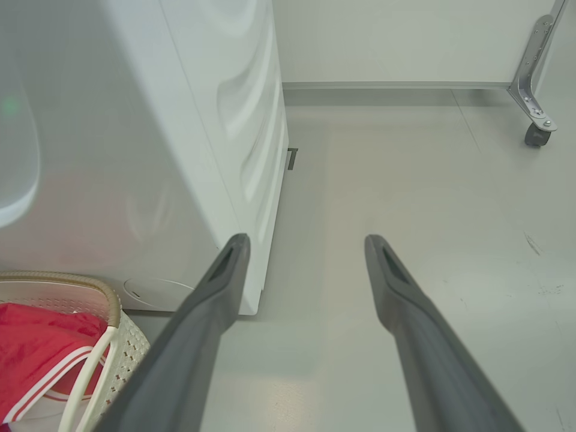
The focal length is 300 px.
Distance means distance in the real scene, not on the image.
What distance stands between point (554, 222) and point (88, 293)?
79.8 cm

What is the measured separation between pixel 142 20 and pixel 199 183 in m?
0.116

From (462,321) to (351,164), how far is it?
421 millimetres

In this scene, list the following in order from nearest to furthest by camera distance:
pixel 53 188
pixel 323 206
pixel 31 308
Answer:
1. pixel 53 188
2. pixel 31 308
3. pixel 323 206

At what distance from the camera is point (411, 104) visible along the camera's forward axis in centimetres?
87.3

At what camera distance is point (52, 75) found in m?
0.180

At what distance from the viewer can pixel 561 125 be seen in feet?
2.452

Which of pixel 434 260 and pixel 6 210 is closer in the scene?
pixel 6 210

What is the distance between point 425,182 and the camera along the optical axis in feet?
2.135

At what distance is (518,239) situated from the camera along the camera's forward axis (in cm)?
53.2

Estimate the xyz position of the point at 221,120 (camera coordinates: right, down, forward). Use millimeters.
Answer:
(-68, -96, 304)

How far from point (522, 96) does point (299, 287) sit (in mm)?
747

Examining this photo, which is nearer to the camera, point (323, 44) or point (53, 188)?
point (53, 188)

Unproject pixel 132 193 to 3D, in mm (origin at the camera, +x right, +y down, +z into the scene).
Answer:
(-133, -19, 253)

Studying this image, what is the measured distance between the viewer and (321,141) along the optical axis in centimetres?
79.0

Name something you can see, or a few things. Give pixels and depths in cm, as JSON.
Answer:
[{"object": "small wheel", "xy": [536, 134], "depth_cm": 67.1}]

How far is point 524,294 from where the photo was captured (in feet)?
1.503

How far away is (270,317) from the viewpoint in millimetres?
468
